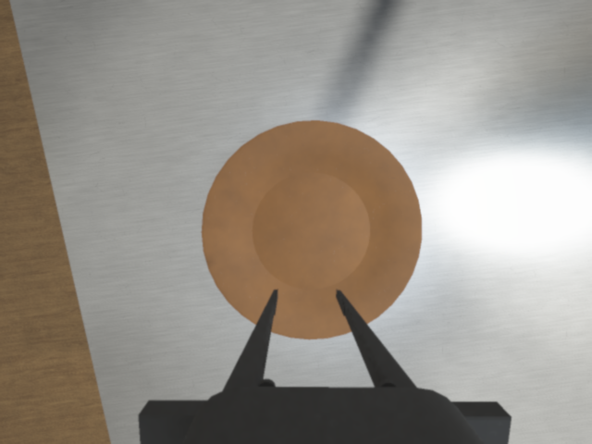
The plate at pixel (312, 228) lies at roughly 10.8 inches from the camera.
The photo places point (304, 106) at a depth of 10.4 inches.
The direct distance between point (423, 38) and the plate at pixel (312, 228) works out to 9.5 inches.
The camera sees point (174, 378) at a depth of 11.6 inches.
The actual distance between point (72, 229) and point (376, 248) is close to 13.9 inches.
The 3D distance between point (174, 378) and point (304, 106) comes to 14.4 inches.
